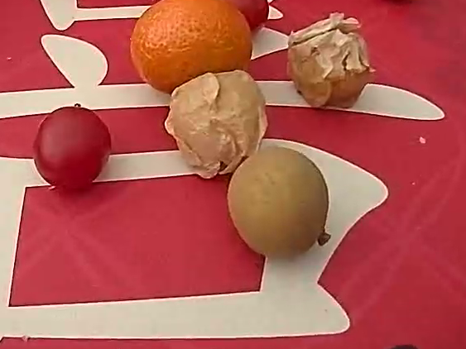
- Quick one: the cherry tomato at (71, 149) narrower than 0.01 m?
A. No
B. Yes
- A
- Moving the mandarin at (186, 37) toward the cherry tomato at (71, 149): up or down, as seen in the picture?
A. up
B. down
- B
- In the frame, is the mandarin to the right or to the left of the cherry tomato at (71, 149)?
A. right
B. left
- A
